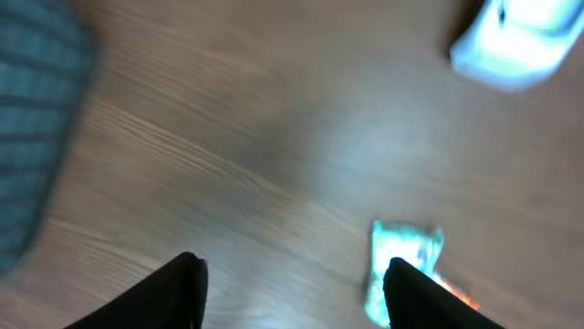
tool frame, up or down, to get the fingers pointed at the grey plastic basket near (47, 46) up
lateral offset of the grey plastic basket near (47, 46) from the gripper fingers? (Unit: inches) left: 9.3
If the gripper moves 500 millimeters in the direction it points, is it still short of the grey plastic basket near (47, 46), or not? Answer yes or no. No.
